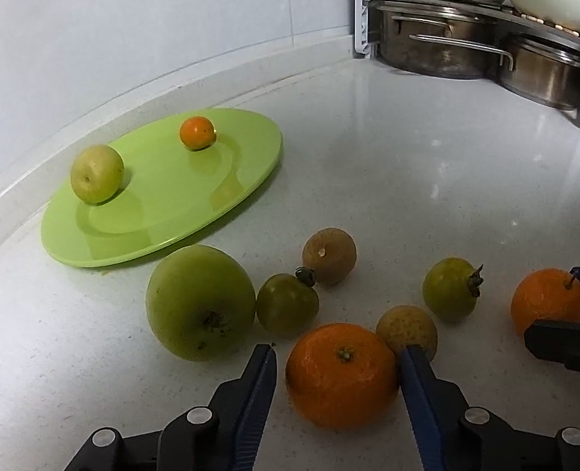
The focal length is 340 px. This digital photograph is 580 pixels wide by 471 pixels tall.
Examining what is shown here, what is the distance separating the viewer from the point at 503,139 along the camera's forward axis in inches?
11.24

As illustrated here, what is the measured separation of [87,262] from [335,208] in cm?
16.8

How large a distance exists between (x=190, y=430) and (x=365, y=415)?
0.059m

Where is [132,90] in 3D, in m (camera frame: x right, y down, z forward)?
(-0.188, -0.170, 0.337)

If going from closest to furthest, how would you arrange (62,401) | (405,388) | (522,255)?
(405,388), (62,401), (522,255)

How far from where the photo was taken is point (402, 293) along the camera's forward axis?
6.47 inches

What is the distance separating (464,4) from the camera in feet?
1.144

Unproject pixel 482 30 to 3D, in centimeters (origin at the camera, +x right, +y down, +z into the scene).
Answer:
(27.2, -32.1, 37.6)

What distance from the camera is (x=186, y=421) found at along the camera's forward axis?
0.233ft

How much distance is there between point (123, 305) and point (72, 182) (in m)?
0.132

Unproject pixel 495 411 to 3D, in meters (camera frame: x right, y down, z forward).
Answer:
(0.086, 0.075, 0.109)

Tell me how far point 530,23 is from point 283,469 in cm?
52.1

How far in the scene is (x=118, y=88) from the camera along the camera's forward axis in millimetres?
324

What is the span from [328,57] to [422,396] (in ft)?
1.776

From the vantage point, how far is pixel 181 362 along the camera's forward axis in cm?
15.2

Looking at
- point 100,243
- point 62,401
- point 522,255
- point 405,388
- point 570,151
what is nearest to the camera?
point 405,388

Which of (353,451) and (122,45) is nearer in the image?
(353,451)

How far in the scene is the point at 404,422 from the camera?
0.380ft

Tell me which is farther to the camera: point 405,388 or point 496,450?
point 405,388

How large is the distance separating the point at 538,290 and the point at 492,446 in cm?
9.6

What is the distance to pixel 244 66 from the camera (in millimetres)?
411

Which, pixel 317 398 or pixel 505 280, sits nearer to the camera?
pixel 317 398

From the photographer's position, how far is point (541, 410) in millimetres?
103
